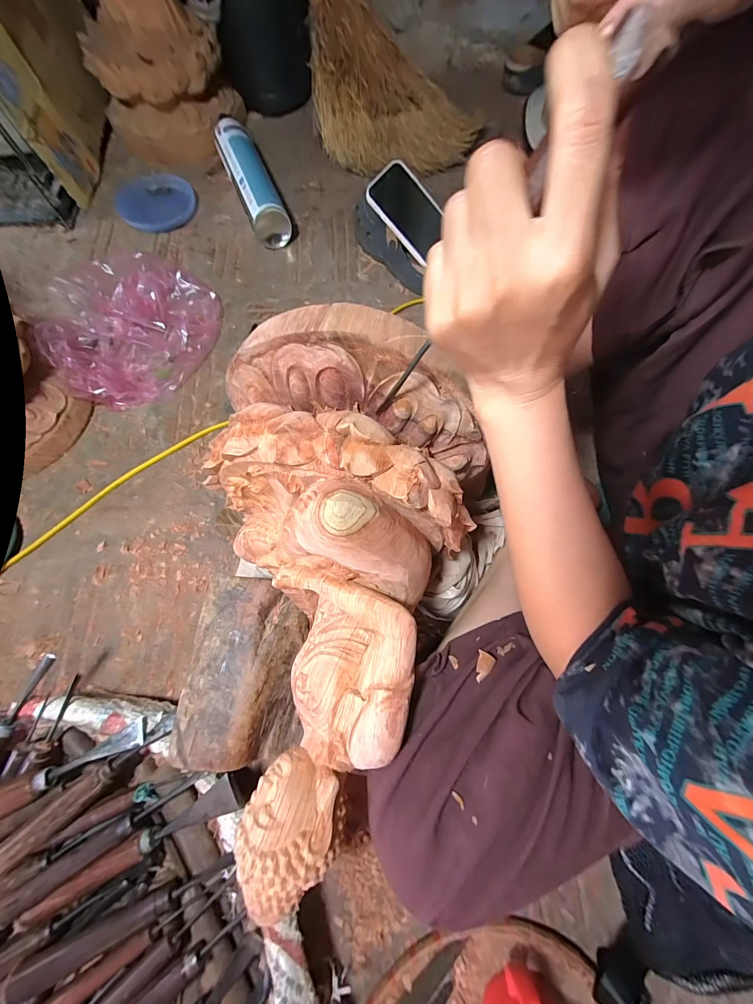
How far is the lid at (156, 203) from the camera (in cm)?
64.8
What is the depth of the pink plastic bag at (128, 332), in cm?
51.4
